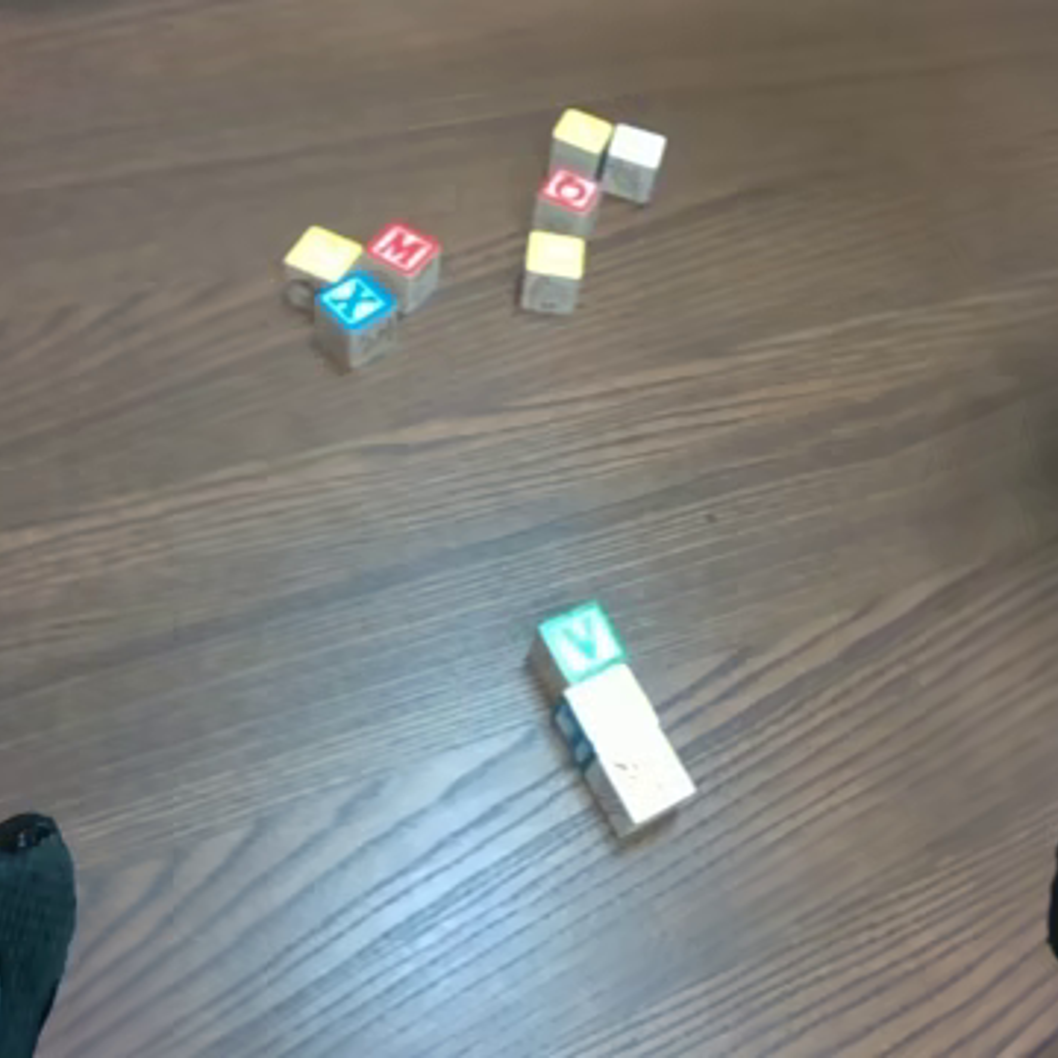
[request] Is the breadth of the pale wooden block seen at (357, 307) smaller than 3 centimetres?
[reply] no
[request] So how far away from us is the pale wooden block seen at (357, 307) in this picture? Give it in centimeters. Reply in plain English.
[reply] From the viewpoint of this photo, the pale wooden block seen at (357, 307) is 47.1 centimetres away.
